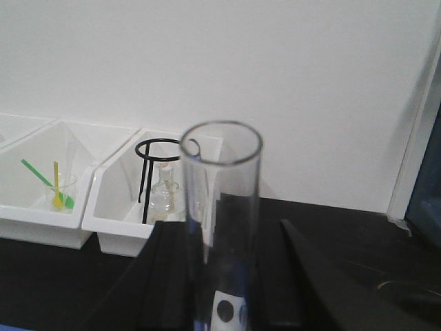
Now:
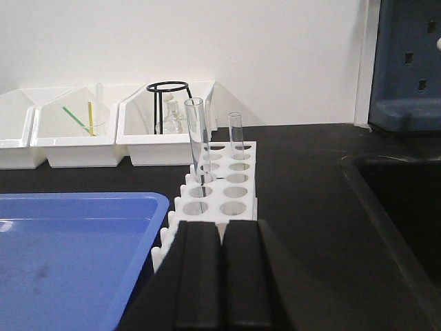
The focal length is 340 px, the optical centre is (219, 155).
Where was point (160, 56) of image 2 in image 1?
[160, 100]
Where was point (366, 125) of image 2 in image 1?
[404, 224]
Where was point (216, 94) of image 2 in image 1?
[224, 156]
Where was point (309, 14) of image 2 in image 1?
[354, 79]
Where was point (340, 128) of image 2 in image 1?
[371, 222]
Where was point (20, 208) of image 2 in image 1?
out of view
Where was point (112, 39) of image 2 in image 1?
[104, 71]
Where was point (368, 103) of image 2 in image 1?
[409, 195]
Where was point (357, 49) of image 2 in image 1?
[406, 131]
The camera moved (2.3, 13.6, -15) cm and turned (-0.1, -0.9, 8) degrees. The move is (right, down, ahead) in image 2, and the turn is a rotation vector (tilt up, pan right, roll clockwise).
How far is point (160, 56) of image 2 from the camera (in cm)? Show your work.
Same point in image 1: (160, 100)
Lens distortion: small
Without the rotation = (160, 100) rotated by (0.1, 0.9, -8) degrees = (158, 108)
Parallax in y = 108 - 56 = 52 px
Pixels from centre = 108 - 155 = -47 px
Depth = (focal length * move down - pixels from centre * move ahead) / parallax = (340 * 13.6 - (-47) * (-15)) / 52 = (4624 - 705) / 52 = 3919 / 52 = 75.4 cm
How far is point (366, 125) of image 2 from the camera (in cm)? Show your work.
Same point in image 1: (404, 224)
Lens distortion: small
Without the rotation = (404, 224) rotated by (0.1, 0.9, -8) degrees = (419, 197)
Parallax in y = 197 - 125 = 72 px
Pixels from centre = 197 - 155 = 42 px
Depth = (focal length * move down - pixels from centre * move ahead) / parallax = (340 * 13.6 - 42 * (-15)) / 72 = (4624 - (-630)) / 72 = 5254 / 72 = 73.0 cm
